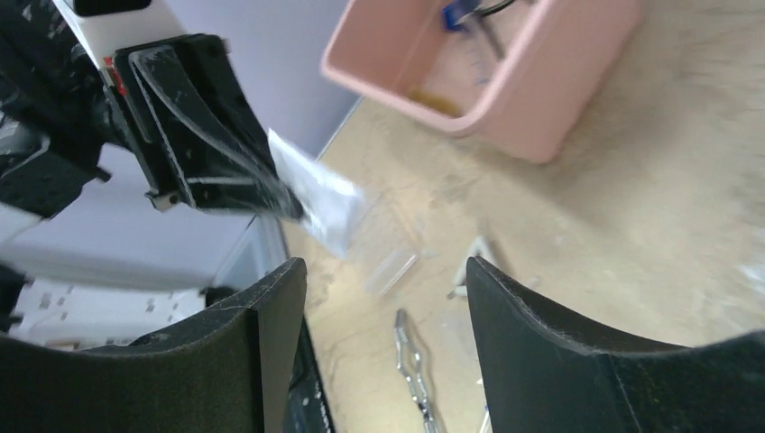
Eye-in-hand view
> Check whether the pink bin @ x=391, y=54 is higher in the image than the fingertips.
yes
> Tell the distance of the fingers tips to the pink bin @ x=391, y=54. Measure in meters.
about 0.436 meters
